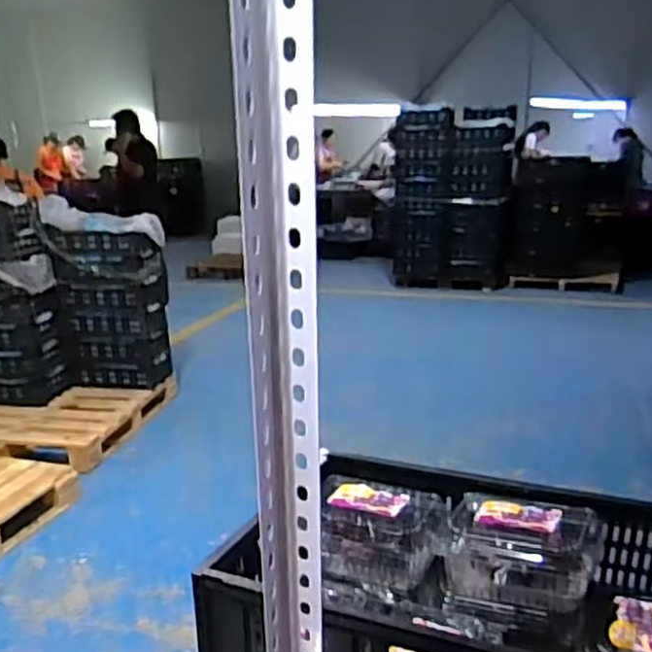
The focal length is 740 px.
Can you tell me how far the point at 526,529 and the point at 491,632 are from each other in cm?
15.1

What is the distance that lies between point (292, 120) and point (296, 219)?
2.12 inches

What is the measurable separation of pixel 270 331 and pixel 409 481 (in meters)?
0.740

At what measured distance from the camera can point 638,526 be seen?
3.411 feet

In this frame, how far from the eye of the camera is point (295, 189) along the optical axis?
449mm

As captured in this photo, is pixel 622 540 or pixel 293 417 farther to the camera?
pixel 622 540

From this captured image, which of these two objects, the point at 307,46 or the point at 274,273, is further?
the point at 274,273

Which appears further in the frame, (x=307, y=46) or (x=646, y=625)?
(x=646, y=625)

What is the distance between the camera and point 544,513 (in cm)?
99.5

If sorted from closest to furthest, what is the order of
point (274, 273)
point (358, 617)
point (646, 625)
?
point (274, 273)
point (358, 617)
point (646, 625)

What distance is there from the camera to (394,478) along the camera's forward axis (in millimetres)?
1151

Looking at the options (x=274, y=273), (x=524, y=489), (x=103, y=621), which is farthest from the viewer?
(x=103, y=621)

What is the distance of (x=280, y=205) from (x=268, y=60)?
0.076 m

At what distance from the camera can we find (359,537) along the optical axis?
102.6cm

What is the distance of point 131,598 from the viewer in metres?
2.548

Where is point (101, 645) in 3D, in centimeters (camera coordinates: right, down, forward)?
(-74.4, 106.0, 228.0)

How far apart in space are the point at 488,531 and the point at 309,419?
59.4 cm

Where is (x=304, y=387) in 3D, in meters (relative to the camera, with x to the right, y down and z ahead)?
(-0.014, 0.043, 0.482)

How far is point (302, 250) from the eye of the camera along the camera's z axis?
45.7cm

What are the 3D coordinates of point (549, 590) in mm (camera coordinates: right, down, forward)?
(294, 351, 940)

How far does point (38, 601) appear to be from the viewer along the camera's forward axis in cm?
251.2

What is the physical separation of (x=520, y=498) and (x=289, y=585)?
0.616 m

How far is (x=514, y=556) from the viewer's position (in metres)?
0.965
